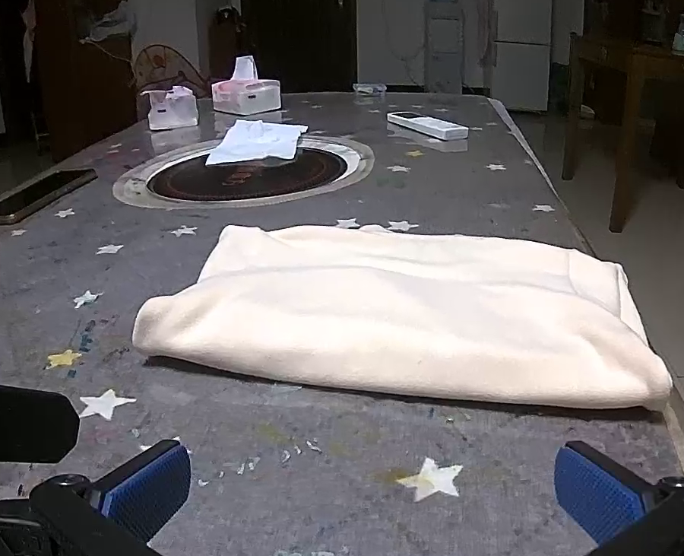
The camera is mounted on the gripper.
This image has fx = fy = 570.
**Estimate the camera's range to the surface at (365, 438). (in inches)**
9.8 inches.

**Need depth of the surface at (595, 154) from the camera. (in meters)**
3.312 meters.

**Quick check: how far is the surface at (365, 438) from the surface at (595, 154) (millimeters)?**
3568 millimeters.

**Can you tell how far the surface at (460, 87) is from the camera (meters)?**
4.708 meters.

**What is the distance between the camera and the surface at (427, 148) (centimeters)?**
71.6 centimeters.

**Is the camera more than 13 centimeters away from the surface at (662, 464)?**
Yes.

